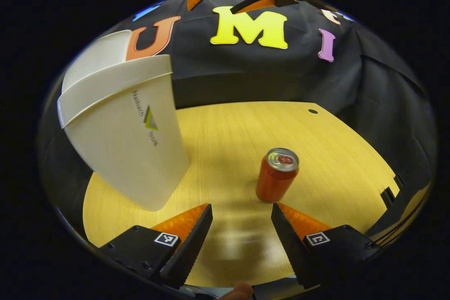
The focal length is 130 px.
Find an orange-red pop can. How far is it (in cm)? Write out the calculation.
Position in the image: (277, 175)
Endpoints: (259, 172), (294, 179)
Span in the image = sqrt((294 - 259)^2 + (179 - 172)^2) = 36 px
True span ≈ 5.4 cm
Distance = focal length * true span / span in the image = 130 * 5.4 / 36 = 19.5 cm
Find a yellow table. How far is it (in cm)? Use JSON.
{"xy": [345, 166], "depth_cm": 32.7}
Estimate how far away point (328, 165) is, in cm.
32.1
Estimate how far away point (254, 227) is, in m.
0.20
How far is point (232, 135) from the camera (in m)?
0.42
